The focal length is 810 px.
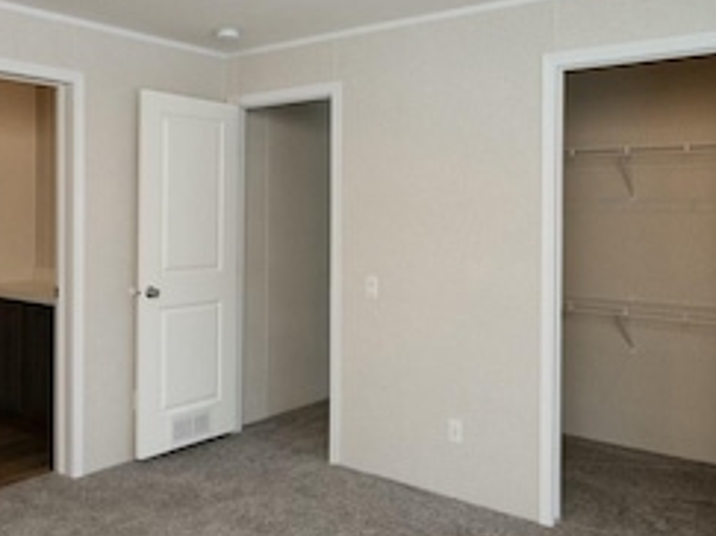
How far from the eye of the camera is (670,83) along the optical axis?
4.66 m

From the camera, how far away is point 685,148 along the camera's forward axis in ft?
14.8

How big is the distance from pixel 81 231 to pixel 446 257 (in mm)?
1865

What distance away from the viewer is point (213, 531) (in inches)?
138

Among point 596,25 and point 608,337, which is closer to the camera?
point 596,25

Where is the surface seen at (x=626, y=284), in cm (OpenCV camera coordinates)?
(152, 7, 491)

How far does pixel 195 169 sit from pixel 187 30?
0.78 meters

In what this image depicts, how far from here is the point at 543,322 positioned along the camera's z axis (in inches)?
148

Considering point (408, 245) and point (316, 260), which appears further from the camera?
point (316, 260)

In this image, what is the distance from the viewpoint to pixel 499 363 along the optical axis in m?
3.90

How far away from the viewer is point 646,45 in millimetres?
3418

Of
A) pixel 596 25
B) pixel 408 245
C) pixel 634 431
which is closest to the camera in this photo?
pixel 596 25

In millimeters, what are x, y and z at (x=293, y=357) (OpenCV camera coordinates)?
(-479, 601, 5593)

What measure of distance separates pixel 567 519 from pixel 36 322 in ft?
10.1

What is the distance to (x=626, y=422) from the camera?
502 cm

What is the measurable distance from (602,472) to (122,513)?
251cm

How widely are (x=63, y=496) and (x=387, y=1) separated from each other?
9.24 ft

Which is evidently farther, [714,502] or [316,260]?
[316,260]

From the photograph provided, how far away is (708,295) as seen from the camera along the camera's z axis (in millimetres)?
4652

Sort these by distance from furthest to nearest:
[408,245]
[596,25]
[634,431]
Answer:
[634,431] > [408,245] > [596,25]

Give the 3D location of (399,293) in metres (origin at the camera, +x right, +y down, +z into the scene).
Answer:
(0.19, 0.11, 4.21)

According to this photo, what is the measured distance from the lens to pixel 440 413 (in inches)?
162

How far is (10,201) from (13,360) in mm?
1165
